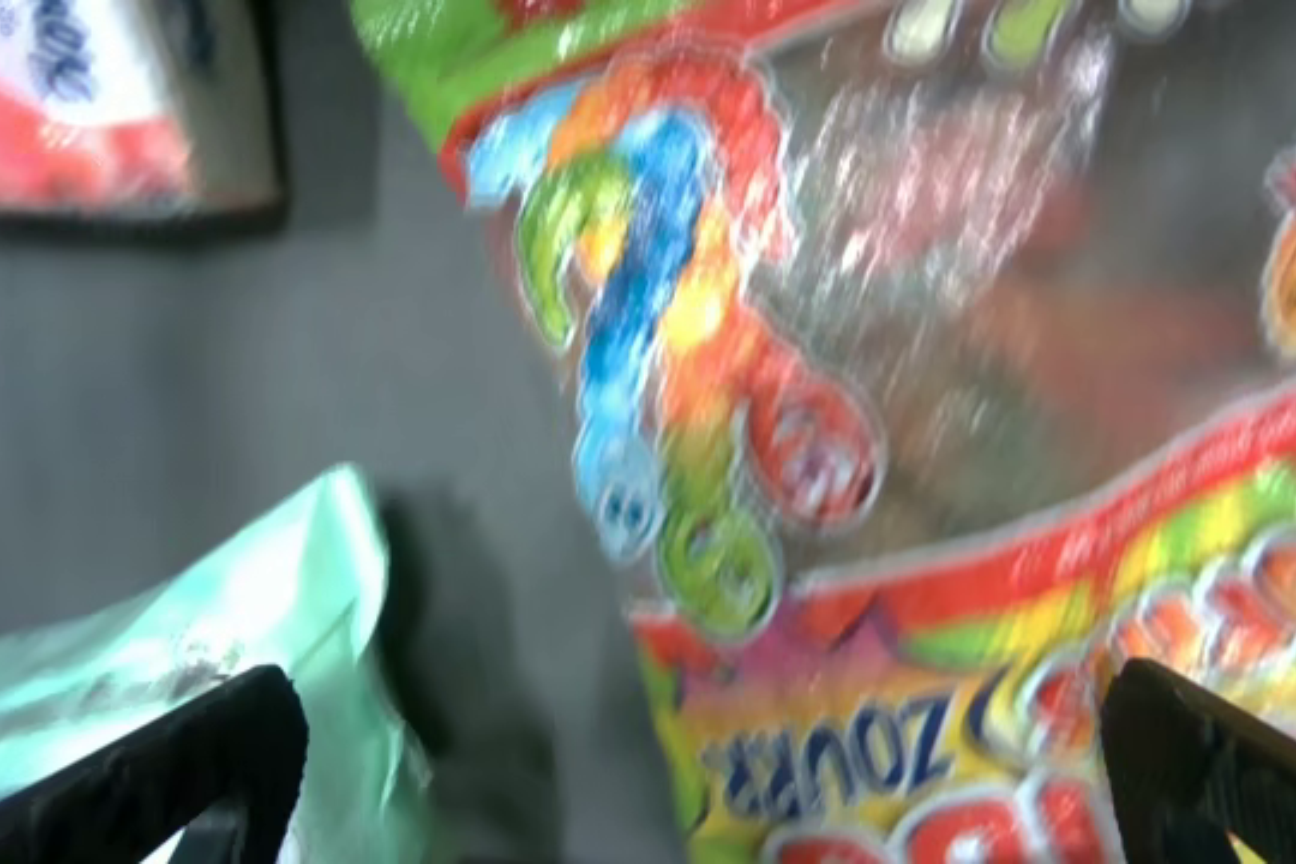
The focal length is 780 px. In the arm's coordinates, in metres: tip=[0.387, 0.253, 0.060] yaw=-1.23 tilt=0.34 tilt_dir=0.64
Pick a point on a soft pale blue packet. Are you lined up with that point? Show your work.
Soft pale blue packet: at (46, 692)
Spot straight below the gripper: (714, 653)
Gap right in the picture ≈ -0.111 m
Gap up in the picture ≈ -0.015 m
Picture right, in the arm's axes = (cos(yaw), sin(yaw)) = (cos(-1.23), sin(-1.23)) = (0.334, -0.942)
Picture up, in the arm's axes = (-sin(yaw), cos(yaw)) = (0.942, 0.334)
Move = gap right * picture right + gap up * picture up = -0.111 * (0.334, -0.942) + (-0.015) * (0.942, 0.334) = (-0.051, 0.100) m
New position = tip + move = (0.387, 0.253) + (-0.051, 0.100) = (0.336, 0.353) m
Distance to move = sqrt((-0.051)^2 + 0.100^2) = 0.112 m
Lined up (within 0.02 m)? 0.112 >= 0.02, so no
